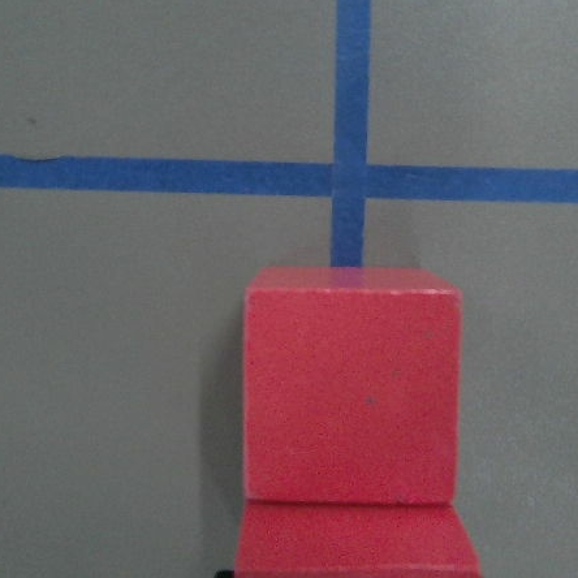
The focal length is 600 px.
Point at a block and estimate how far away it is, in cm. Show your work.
Pixel: (353, 348)
Opposite edges: (245, 384), (458, 387)
Size in pixels = √((458 − 245)² + (387 − 384)²) = 213 px
True size ≈ 4.9 cm
Distance = focal length × true size ÷ size in pixels = 600 × 4.9 ÷ 213 = 13.8 cm
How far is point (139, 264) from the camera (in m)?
0.187
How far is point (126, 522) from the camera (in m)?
0.197
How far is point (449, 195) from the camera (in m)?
0.181
